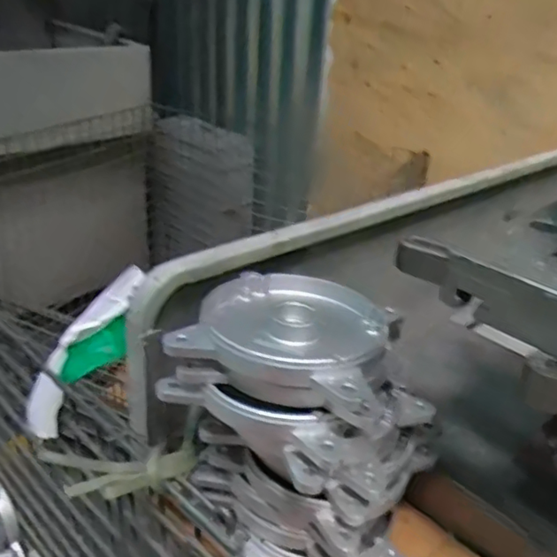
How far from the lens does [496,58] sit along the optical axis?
1.48 meters

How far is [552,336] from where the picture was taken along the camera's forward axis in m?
0.35

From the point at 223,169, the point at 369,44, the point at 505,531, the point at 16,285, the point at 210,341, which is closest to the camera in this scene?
the point at 210,341

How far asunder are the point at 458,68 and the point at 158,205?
4.086ft

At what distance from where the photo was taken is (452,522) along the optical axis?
0.57m

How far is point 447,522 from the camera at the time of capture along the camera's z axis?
0.57m

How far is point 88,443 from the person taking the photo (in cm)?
59.6

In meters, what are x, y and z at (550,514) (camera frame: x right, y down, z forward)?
(0.218, 0.189, 0.470)

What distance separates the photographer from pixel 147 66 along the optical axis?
210.8cm

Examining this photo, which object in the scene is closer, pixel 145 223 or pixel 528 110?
pixel 528 110

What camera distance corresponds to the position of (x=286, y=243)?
583mm

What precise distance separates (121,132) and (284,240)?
1506 mm

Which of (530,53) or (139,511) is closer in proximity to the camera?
(139,511)

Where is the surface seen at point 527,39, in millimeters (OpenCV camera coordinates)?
(605, -581, 1422)

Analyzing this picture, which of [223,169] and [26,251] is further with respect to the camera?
[223,169]

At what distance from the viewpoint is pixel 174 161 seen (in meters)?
2.19

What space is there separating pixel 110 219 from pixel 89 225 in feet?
0.39

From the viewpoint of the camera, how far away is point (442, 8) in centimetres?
149.9

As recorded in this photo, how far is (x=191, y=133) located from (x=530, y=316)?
6.145 ft

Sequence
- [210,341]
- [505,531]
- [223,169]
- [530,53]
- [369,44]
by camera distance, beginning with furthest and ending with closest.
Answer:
[223,169] > [369,44] > [530,53] > [505,531] > [210,341]

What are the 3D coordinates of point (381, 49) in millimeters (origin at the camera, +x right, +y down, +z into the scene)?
(293, -650, 1664)

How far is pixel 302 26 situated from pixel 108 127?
78.8 centimetres

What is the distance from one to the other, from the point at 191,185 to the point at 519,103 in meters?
1.19
